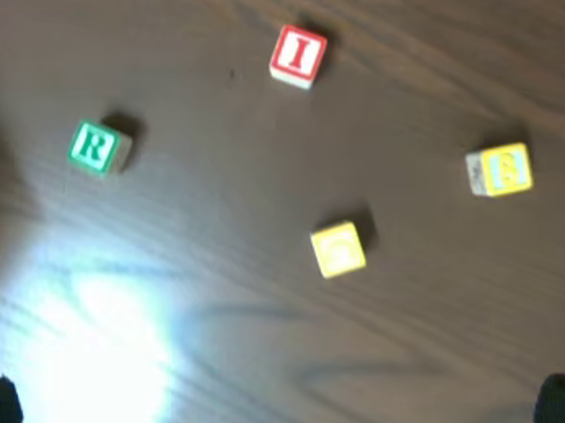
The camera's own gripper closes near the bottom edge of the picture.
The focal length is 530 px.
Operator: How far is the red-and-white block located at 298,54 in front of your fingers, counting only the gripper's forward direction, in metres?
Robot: 0.288 m
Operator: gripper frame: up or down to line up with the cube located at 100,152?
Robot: down
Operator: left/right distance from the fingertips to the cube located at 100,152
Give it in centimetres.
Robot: left by 11.6 cm
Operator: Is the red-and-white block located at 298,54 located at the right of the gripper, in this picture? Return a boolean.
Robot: true
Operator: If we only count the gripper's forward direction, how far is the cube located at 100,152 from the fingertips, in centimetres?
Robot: 27.0 cm
